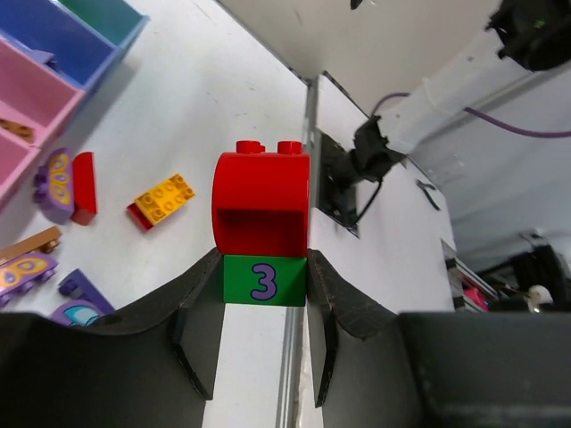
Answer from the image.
Question: Given that the green brick located at [246, 272] won't move, must the pink bin located at [38, 102] go left or right to reach it?
Answer: right

Question: In terms of the image's left and right, which way does the pink bin located at [38, 102] go to reach the yellow brick located at [167, 196]?
Answer: right

Question: From the viewpoint of the camera, is the red lego located at [260, 189] to the right or left of the yellow brick located at [167, 196]?
Answer: right

Question: If someone slid the pink bin located at [38, 102] over to the yellow brick located at [167, 196], would it travel up or down in the frame?
Answer: down

Question: Is the pink bin located at [38, 102] at a larger or smaller distance from the camera than the red lego located at [260, 189]? Say farther or closer.
Answer: farther

Question: Does sliding the green brick located at [246, 272] across to the pink bin located at [38, 102] bring it closer to the camera or take it farther from the camera?
Answer: farther

Question: to bring the yellow brick located at [167, 196] to the green brick located at [246, 272], closer to camera or farther from camera?
Answer: closer

